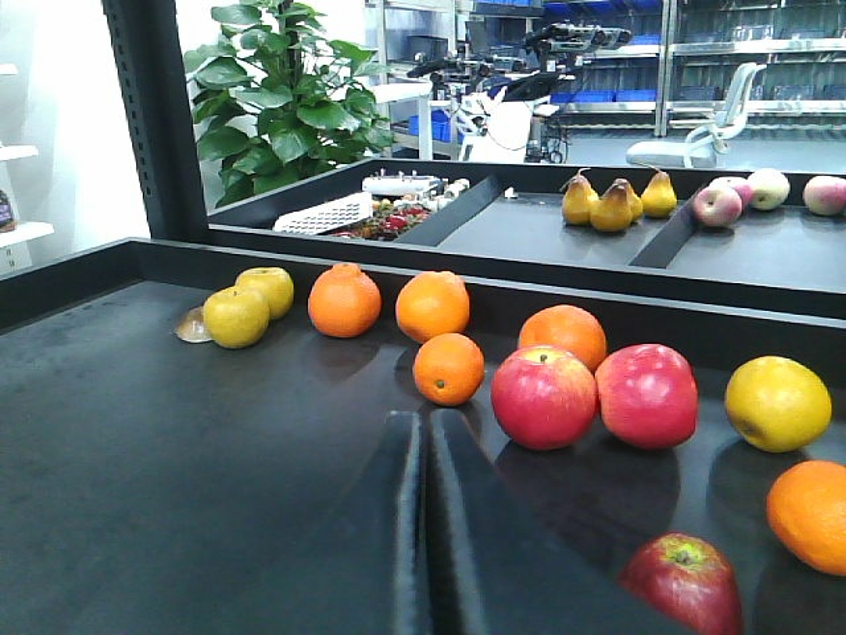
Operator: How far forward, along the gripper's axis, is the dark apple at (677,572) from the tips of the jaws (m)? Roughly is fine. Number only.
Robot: 0.18
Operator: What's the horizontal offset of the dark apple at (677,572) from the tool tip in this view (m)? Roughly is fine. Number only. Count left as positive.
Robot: -0.14
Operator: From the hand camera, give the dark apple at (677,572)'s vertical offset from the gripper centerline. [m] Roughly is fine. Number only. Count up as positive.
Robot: -0.20
